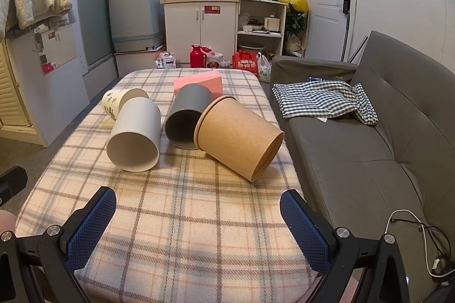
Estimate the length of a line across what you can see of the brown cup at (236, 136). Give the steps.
Actual size ≈ 7.4 cm
Opposite edges: (220, 161), (253, 112)
Apparent size = sqrt((253 - 220)^2 + (161 - 112)^2) = 59 px
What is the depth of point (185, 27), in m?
1.76
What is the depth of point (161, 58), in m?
1.82
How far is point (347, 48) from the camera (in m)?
1.01
